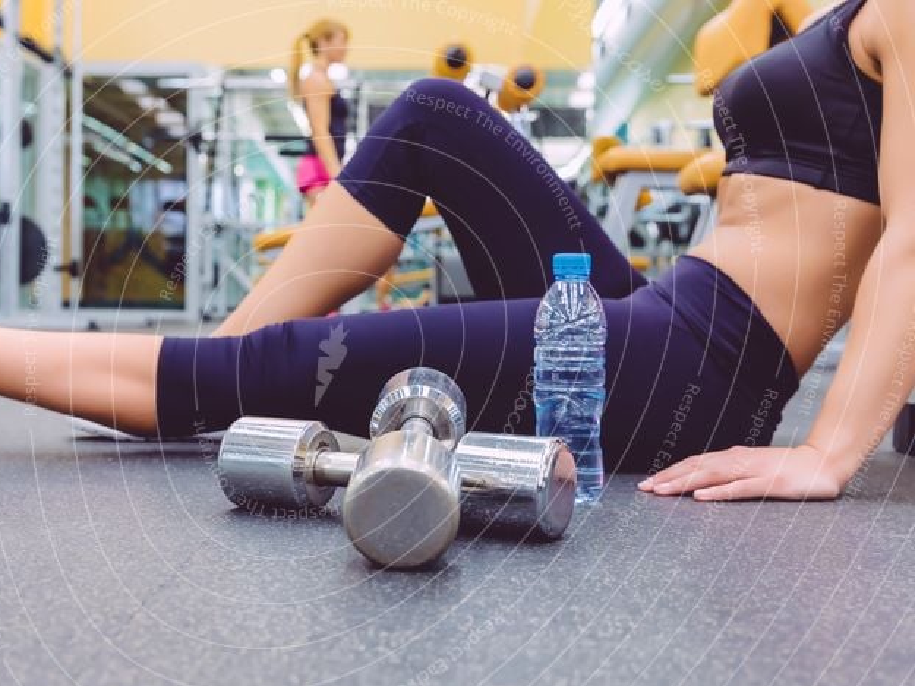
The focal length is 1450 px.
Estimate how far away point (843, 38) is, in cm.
136.8
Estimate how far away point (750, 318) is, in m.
1.400
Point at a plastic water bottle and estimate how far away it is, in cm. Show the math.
Position in the image: (571, 367)
Edge pixels: (565, 253), (580, 502)
Apparent span = √((580 − 565)² + (502 − 253)²) = 249 px
Actual span ≈ 25.3 cm
Depth = focal length × actual span ÷ apparent span = 1450 × 25.3 ÷ 249 = 147.3 cm
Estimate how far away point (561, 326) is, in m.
1.476
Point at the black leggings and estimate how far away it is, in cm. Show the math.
Position in the image: (491, 343)
Edge pixels: (170, 338), (781, 343)
Apparent span = √((781 − 170)² + (343 − 338)²) = 611 px
Actual span ≈ 60.4 cm
Depth = focal length × actual span ÷ apparent span = 1450 × 60.4 ÷ 611 = 143.3 cm
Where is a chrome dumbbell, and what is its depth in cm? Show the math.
Position in the image: (479, 467)
Edge pixels: (218, 464), (573, 499)
Apparent span = √((573 − 218)² + (499 − 464)²) = 357 px
Actual span ≈ 30.1 cm
Depth = focal length × actual span ÷ apparent span = 1450 × 30.1 ÷ 357 = 122.3 cm
